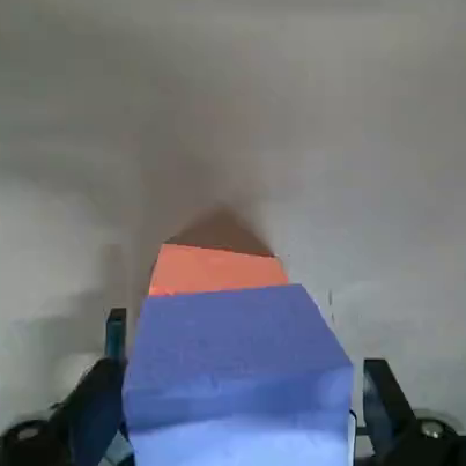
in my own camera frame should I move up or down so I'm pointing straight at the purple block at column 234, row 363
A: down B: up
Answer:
B: up
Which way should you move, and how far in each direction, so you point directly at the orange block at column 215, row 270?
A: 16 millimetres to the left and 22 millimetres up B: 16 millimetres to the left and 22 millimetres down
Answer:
A: 16 millimetres to the left and 22 millimetres up
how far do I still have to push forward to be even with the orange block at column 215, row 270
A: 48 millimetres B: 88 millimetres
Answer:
A: 48 millimetres
